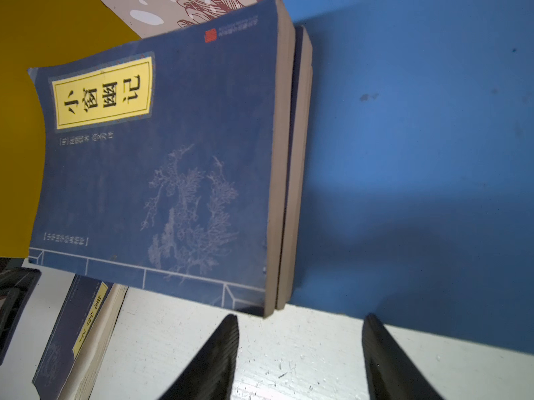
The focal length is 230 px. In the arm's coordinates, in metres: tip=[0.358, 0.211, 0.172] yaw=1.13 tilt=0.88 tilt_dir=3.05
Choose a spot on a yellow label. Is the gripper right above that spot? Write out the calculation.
Yellow label: pixel (106, 95)
Going straight down, the gripper lands at: (308, 319)
Gap right in the image ≈ -0.109 m
Gap up in the image ≈ 0.117 m
Image right, in the arm's axes = (cos(yaw), sin(yaw)) = (cos(1.13), sin(1.13)) = (0.427, 0.904)
Image up, in the arm's axes = (-sin(yaw), cos(yaw)) = (-0.904, 0.427)
Move = gap right × image right + gap up × image up = -0.109 × (0.427, 0.904) + 0.117 × (-0.904, 0.427) = (-0.152, -0.049) m
Goal = tip + move = (0.358, 0.211) + (-0.152, -0.049) = (0.206, 0.162) m
Length of the move = √((-0.152)² + (-0.049)²) = 0.160 m
Lined up (within 0.02 m)? 0.160 ≥ 0.02, so no
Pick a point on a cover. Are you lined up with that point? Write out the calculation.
Cover: pixel (153, 211)
Going straight down, the gripper lands at: (308, 319)
Gap right in the image ≈ -0.074 m
Gap up in the image ≈ 0.048 m
Image right, in the arm's axes = (cos(yaw), sin(yaw)) = (cos(1.13), sin(1.13)) = (0.427, 0.904)
Image up, in the arm's axes = (-sin(yaw), cos(yaw)) = (-0.904, 0.427)
Move = gap right × image right + gap up × image up = -0.074 × (0.427, 0.904) + 0.048 × (-0.904, 0.427) = (-0.075, -0.046) m
Goal = tip + move = (0.358, 0.211) + (-0.075, -0.046) = (0.283, 0.165) m
Length of the move = √((-0.075)² + (-0.046)²) = 0.088 m
Lined up (within 0.02 m)? 0.088 ≥ 0.02, so no
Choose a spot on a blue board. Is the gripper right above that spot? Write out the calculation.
Blue board: pixel (460, 224)
Going straight down, the gripper lands at: (308, 319)
Gap right in the image ≈ 0.069 m
Gap up in the image ≈ 0.037 m
Image right, in the arm's axes = (cos(yaw), sin(yaw)) = (cos(1.13), sin(1.13)) = (0.427, 0.904)
Image up, in the arm's axes = (-sin(yaw), cos(yaw)) = (-0.904, 0.427)
Move = gap right × image right + gap up × image up = 0.069 × (0.427, 0.904) + 0.037 × (-0.904, 0.427) = (-0.004, 0.078) m
Goal = tip + move = (0.358, 0.211) + (-0.004, 0.078) = (0.354, 0.289) m
Length of the move = √((-0.004)² + 0.078²) = 0.078 m
Lined up (within 0.02 m)? 0.078 ≥ 0.02, so no
